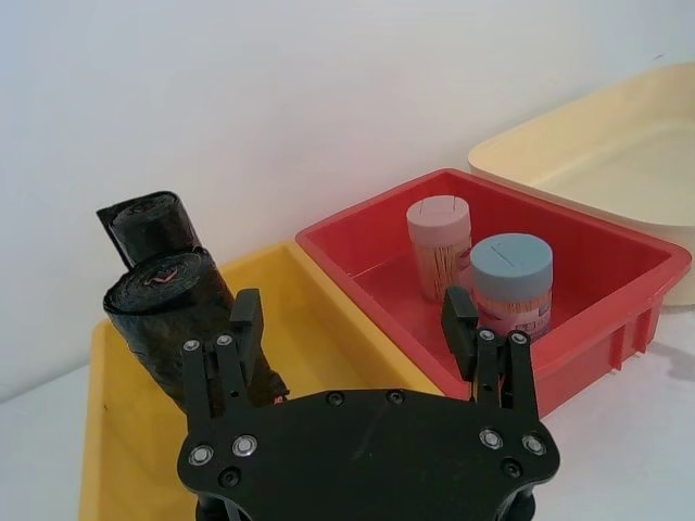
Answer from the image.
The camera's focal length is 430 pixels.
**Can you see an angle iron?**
no

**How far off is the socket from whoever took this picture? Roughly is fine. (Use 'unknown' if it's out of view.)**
unknown

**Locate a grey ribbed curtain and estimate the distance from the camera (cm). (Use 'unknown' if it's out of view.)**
unknown

